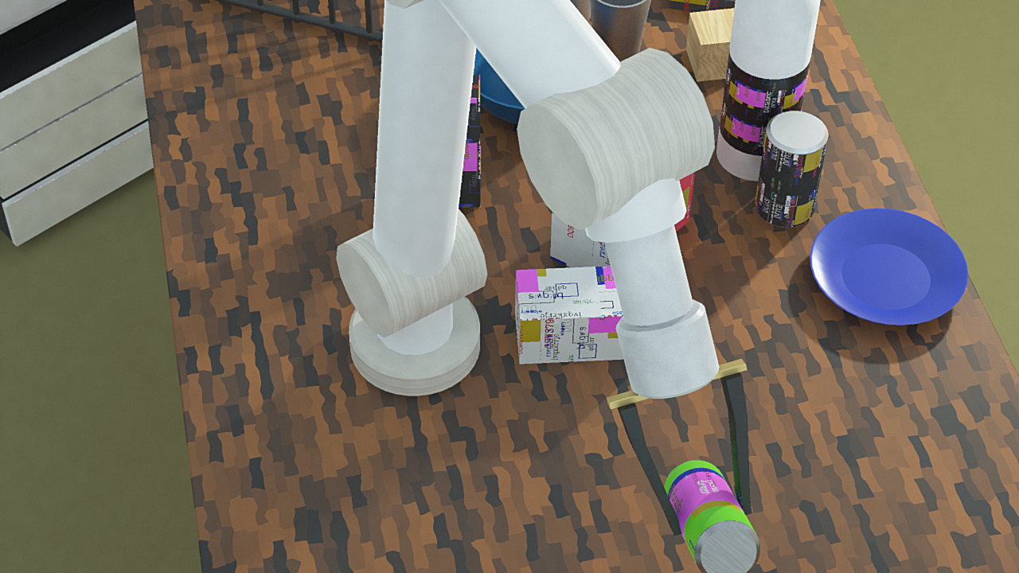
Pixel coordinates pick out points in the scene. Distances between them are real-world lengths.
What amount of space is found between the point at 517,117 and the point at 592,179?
2.475ft

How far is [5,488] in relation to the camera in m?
2.833

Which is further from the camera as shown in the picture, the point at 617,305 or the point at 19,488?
the point at 19,488

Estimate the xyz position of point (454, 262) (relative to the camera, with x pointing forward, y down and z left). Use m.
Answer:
(1.821, -0.024, 0.053)

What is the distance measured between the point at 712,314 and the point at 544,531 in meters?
0.330

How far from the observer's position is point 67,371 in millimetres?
2983

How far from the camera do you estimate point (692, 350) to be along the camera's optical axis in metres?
1.455

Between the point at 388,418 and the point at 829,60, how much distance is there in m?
0.743

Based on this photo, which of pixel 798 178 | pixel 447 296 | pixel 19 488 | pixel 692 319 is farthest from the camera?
pixel 19 488

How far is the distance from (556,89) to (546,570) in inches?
21.86

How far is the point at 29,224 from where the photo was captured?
10.264 feet

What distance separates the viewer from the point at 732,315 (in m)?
1.982

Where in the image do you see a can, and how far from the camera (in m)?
(712,519), 1.477 m

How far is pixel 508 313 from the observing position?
6.501 ft

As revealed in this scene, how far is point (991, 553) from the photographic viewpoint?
1.788 metres

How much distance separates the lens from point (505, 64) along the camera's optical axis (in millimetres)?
1425

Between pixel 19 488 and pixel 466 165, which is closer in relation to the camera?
pixel 466 165

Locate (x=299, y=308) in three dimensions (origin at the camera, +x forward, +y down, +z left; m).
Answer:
(1.985, 0.023, 0.223)
